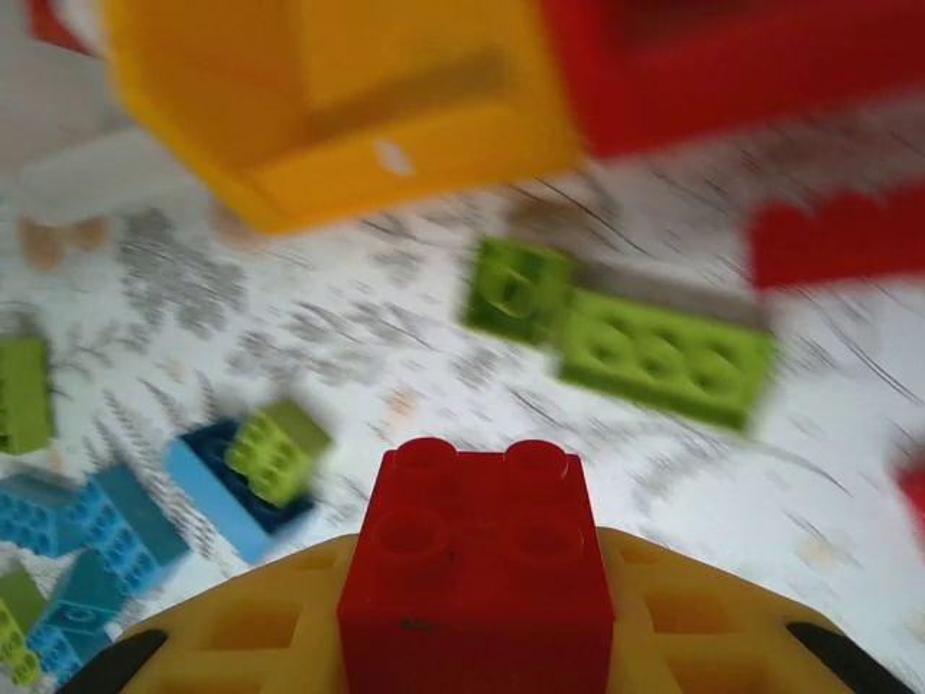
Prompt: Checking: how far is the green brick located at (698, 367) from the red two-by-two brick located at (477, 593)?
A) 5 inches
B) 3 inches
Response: A) 5 inches

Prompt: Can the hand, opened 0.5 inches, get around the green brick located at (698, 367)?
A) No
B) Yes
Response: A) No

